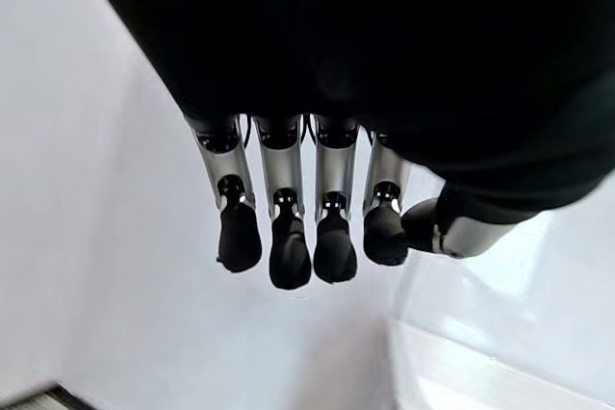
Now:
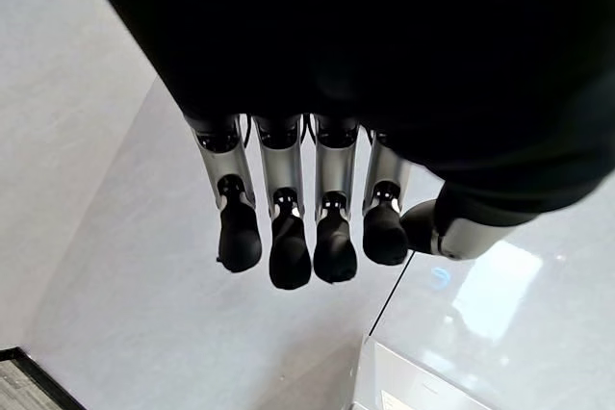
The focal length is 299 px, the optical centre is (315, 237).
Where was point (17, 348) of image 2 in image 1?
[58, 386]
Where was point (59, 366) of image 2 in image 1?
[97, 394]
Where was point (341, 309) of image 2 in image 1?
[362, 297]
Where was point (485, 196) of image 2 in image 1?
on the gripper
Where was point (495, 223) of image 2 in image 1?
on the gripper
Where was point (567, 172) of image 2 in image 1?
on the gripper
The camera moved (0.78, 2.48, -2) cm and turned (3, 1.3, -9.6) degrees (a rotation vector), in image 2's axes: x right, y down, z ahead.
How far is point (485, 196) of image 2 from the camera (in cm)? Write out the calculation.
Same point in image 1: it moves with the camera, so can't triangulate
Estimated depth ≈ 7.2 cm
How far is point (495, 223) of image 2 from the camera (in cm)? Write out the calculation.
Same point in image 1: it moves with the camera, so can't triangulate
Estimated depth ≈ 8.6 cm
